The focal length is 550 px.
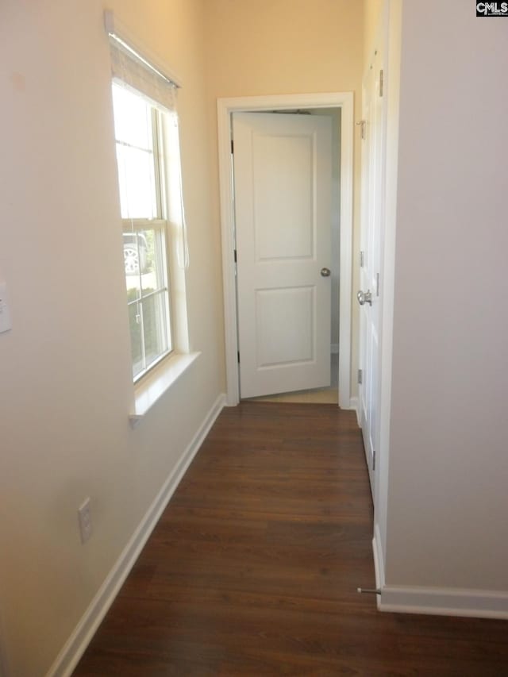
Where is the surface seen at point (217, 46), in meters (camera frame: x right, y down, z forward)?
(-0.24, -1.88, 3.55)

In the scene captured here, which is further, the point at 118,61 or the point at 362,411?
the point at 362,411

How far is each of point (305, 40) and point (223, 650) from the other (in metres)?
3.38

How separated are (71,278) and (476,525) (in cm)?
155

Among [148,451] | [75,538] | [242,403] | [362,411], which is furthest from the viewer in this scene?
[242,403]

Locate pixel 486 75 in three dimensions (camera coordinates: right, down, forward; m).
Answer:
(0.67, -0.76, 1.58)

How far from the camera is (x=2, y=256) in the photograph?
1.36m

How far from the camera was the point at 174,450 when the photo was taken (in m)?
2.84

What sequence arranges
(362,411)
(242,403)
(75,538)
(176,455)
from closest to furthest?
1. (75,538)
2. (176,455)
3. (362,411)
4. (242,403)

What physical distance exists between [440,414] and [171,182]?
1859 millimetres

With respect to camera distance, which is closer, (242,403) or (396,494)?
(396,494)

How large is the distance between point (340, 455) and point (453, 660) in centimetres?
153

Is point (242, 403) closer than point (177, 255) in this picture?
No

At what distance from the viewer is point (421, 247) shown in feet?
5.52

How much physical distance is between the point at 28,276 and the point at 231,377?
2602 mm

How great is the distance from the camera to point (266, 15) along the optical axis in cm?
347

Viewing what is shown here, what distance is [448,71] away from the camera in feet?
5.21

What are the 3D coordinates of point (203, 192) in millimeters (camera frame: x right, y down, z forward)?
(-319, -925, 3484)

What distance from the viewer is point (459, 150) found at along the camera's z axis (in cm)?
163

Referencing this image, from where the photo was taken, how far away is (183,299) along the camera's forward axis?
120 inches

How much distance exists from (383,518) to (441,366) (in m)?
0.66

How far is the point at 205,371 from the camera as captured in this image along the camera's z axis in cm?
357

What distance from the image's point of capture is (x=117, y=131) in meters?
2.26
